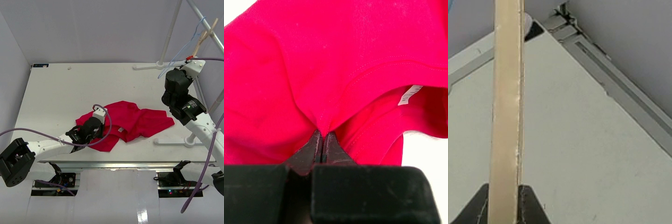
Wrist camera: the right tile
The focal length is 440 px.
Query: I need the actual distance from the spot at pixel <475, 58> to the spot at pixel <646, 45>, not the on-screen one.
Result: 24.7 centimetres
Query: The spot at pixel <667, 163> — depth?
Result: 55.8 centimetres
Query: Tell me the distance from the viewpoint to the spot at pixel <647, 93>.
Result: 67.1 centimetres
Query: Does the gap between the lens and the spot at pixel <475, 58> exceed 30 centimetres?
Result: Yes
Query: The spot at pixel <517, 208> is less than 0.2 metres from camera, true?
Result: Yes
